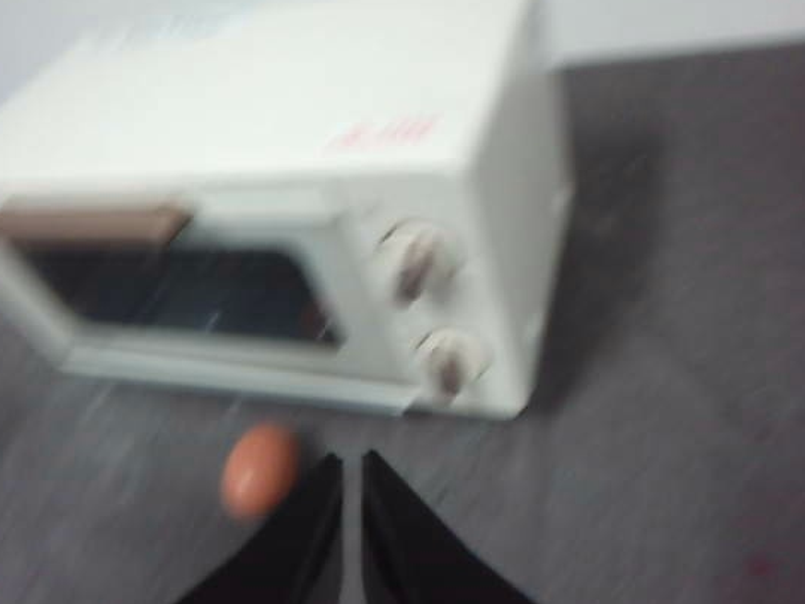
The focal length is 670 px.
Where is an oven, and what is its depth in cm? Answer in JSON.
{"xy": [261, 202], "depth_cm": 31.7}
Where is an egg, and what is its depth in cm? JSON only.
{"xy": [258, 472], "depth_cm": 39.5}
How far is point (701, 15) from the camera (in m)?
0.61
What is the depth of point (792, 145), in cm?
50.4
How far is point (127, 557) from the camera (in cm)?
42.2
